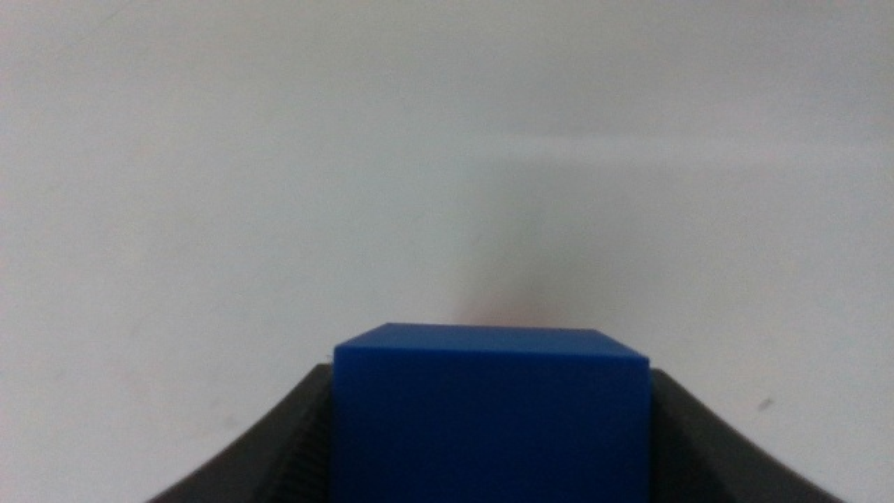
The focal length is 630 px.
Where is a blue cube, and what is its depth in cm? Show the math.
Position in the image: (492, 414)
Opposite edges: (334, 413), (648, 413)
Size in the image = 648 - 334 = 314 px
True size ≈ 5.3 cm
Depth = focal length · true size / size in the image = 630 · 5.3 / 314 = 10.6 cm
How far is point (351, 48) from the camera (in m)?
0.320
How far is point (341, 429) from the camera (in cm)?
11.0
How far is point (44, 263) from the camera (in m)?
0.300
